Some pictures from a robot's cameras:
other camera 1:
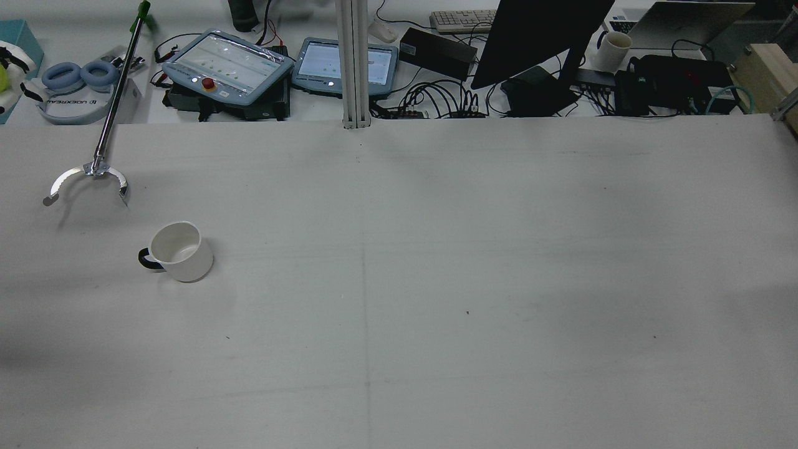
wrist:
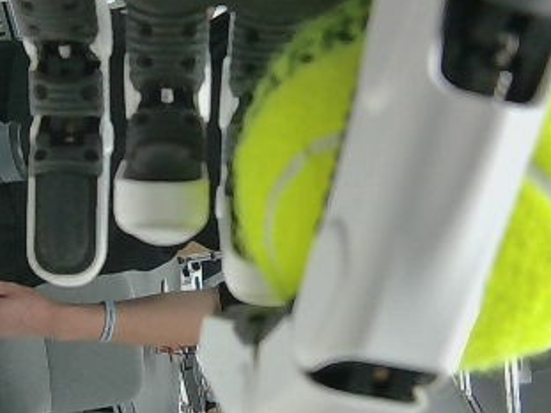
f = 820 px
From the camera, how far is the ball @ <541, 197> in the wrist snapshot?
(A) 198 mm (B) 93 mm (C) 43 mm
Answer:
B
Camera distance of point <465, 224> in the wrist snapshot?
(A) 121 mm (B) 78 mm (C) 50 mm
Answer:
B
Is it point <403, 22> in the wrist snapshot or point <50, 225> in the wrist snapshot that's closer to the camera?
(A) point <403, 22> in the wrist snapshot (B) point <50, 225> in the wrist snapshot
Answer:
A
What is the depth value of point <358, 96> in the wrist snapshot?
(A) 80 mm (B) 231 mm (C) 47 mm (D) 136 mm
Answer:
A
